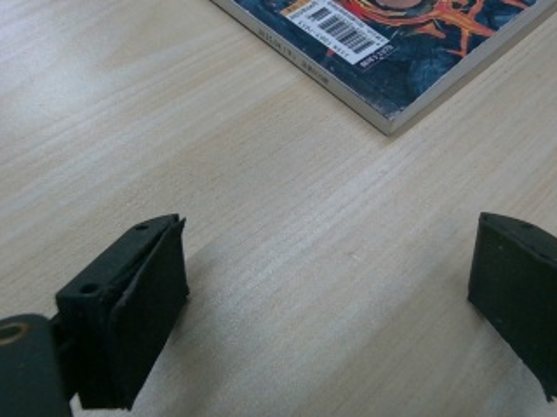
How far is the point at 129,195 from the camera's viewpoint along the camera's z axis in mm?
119

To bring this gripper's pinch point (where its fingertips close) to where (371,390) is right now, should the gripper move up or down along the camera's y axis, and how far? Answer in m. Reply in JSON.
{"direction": "down", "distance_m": 0.037}

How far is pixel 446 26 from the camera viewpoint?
0.139 meters

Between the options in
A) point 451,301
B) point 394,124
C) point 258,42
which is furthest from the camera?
point 258,42

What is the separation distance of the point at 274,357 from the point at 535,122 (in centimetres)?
11.7

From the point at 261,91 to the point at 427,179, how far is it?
66 millimetres

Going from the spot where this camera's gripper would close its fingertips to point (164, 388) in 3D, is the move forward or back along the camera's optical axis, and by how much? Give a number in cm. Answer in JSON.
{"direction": "back", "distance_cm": 2.0}

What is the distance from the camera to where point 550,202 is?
0.365ft

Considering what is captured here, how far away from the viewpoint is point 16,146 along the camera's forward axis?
13.0cm

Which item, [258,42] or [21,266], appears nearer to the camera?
[21,266]

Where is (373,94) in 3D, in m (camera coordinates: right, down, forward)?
(0.032, -0.039, 0.126)

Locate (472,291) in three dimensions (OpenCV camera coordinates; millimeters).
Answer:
(51, 22, 97)

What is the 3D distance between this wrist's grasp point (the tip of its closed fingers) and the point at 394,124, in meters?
0.043

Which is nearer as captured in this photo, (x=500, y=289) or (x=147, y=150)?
(x=500, y=289)

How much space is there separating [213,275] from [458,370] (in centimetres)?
6.8

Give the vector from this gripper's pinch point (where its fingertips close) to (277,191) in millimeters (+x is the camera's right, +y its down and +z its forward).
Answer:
(-16, -13, 5)

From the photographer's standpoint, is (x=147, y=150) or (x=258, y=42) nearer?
(x=147, y=150)

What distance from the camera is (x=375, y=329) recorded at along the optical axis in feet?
0.318

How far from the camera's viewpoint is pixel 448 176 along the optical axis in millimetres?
118

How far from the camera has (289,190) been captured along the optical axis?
118 millimetres

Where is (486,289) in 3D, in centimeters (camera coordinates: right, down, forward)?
(4.6, 1.8, 8.1)

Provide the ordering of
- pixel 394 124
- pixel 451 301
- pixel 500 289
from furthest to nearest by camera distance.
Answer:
1. pixel 394 124
2. pixel 451 301
3. pixel 500 289

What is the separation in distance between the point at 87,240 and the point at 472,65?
144mm

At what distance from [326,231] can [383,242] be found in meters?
0.017

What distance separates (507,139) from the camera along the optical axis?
0.404ft

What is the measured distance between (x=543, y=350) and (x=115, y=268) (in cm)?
7.9

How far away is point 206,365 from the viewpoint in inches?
3.74
